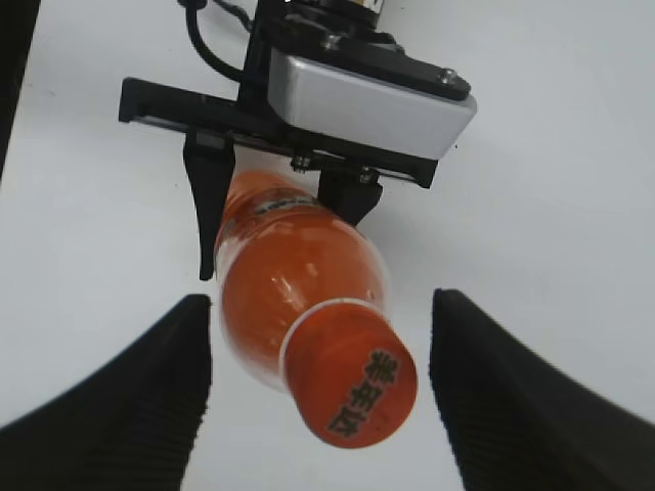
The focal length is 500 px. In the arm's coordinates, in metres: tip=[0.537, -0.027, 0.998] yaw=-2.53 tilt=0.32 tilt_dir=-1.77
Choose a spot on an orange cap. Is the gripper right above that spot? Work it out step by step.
Orange cap: pixel (354, 389)
Where the gripper would land: (325, 331)
Error right in the picture ~ 0.004 m
Error up in the picture ~ -0.010 m
Picture right, in the arm's axes = (cos(yaw), sin(yaw)) = (cos(-2.53), sin(-2.53)) = (-0.819, -0.574)
Picture up, in the arm's axes = (-sin(yaw), cos(yaw)) = (0.574, -0.819)
Move = error right * picture right + error up * picture up = 0.004 * (-0.819, -0.574) + (-0.010) * (0.574, -0.819) = (-0.009, 0.006) m
New position = tip + move = (0.537, -0.027) + (-0.009, 0.006) = (0.528, -0.021) m
Length of the move = sqrt((-0.009)**2 + 0.006**2) = 0.011 m
Lined up (within 0.02 m)? 0.011 < 0.02, so yes
